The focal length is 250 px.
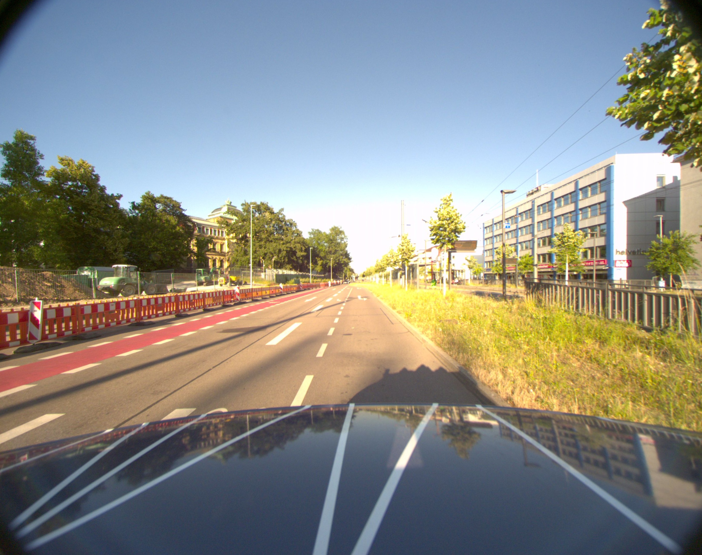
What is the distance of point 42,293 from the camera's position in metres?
14.4

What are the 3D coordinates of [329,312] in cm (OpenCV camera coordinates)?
(-117, 163, 1256)

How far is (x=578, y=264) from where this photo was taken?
134ft

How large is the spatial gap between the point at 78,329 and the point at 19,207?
3523 centimetres

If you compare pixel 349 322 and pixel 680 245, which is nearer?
pixel 349 322

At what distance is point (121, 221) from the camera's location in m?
36.7

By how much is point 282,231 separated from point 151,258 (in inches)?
1636

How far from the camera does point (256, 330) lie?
28.2 feet

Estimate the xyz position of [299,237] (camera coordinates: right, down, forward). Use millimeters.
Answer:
(-14461, -11626, 67653)

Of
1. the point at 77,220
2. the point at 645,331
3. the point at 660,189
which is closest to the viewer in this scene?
the point at 645,331

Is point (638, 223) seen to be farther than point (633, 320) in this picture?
Yes

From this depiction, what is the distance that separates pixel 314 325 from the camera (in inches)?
363

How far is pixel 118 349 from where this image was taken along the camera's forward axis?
679 cm

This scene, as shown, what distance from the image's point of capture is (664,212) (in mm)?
35555

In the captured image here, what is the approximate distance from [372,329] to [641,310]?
231 inches

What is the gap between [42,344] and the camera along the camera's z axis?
6.78 meters

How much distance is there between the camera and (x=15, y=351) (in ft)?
20.4

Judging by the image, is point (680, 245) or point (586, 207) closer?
point (680, 245)

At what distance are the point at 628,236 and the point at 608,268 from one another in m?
5.20

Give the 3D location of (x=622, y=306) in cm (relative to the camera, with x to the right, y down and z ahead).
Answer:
(590, 57, 539)

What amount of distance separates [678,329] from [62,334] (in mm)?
15877

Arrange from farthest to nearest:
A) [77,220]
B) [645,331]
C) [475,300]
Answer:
1. [77,220]
2. [475,300]
3. [645,331]

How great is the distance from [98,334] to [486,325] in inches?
517
